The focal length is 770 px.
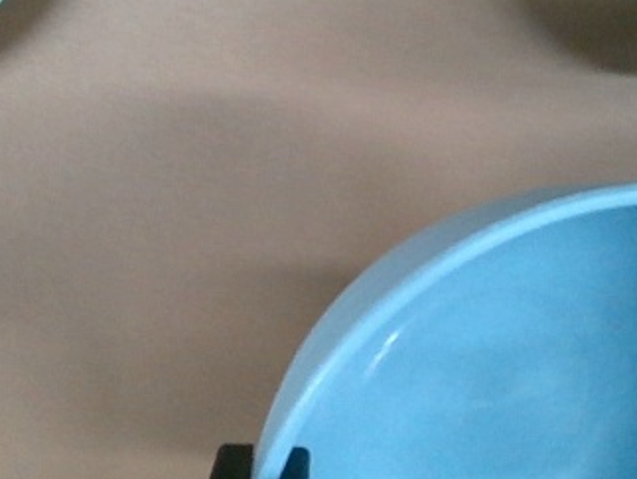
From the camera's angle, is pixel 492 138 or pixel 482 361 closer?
pixel 482 361

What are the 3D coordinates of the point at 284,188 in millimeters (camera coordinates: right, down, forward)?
(-12, -17, 260)

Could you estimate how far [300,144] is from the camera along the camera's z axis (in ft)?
0.838

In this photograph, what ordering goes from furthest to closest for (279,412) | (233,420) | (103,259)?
(233,420)
(103,259)
(279,412)

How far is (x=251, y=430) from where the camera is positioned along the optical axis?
11.46 inches

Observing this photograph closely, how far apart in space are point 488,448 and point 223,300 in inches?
4.63

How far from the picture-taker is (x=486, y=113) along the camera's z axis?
25.3 centimetres

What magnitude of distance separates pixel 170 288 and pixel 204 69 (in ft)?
0.257

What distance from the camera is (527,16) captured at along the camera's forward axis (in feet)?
0.795

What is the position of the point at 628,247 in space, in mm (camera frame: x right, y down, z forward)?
(67, 2, 166)

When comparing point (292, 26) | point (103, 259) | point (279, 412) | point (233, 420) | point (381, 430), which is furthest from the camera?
point (233, 420)

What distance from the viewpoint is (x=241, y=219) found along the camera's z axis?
0.865ft

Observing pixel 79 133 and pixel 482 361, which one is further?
pixel 79 133

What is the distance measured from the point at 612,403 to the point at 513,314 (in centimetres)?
3.6

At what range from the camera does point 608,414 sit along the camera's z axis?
188 millimetres

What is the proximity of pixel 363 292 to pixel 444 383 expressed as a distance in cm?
5.5

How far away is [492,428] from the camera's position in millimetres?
188

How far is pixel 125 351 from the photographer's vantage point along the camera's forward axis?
280 millimetres

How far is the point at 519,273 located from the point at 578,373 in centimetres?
3.4

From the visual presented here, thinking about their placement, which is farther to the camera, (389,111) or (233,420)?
(233,420)

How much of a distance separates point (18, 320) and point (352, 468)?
15.4cm

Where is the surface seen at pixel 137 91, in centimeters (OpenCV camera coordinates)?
(-6.0, -4.8, 24.9)

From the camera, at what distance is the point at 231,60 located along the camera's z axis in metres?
0.246
